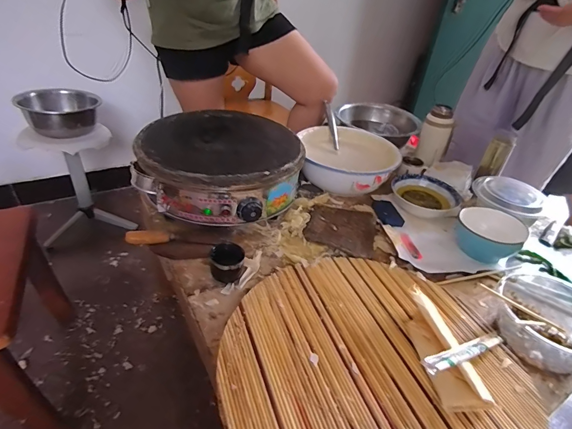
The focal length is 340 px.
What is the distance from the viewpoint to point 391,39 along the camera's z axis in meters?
2.244

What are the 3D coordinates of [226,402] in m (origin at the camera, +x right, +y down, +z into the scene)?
(-0.078, 0.248, 0.449)

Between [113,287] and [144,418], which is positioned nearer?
[144,418]

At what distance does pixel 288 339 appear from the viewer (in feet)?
1.750

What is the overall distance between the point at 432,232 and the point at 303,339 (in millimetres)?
434

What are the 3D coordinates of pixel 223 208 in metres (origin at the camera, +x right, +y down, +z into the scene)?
(-0.129, -0.011, 0.702)

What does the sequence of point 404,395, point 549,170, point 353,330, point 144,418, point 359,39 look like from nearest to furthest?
point 404,395, point 353,330, point 144,418, point 549,170, point 359,39

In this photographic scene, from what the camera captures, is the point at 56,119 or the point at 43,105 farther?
the point at 43,105

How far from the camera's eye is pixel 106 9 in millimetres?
1324

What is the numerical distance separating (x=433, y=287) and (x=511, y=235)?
221 millimetres

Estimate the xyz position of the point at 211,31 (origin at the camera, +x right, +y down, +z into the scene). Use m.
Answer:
(-0.219, -0.537, 0.996)

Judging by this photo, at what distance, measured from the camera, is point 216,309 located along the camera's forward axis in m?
0.577

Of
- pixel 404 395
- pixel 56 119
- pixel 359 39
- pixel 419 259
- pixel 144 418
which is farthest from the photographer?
pixel 359 39

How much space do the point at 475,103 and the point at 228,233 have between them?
913mm

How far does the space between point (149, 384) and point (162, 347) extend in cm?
10.6

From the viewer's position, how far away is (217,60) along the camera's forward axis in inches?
43.34

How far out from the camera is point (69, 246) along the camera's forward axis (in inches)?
54.02

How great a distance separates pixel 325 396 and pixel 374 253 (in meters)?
0.344

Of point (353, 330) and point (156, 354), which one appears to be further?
point (156, 354)

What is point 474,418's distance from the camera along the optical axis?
45.0 cm

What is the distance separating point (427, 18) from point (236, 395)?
8.128 feet

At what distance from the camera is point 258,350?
0.513 m

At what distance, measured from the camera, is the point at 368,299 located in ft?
2.008
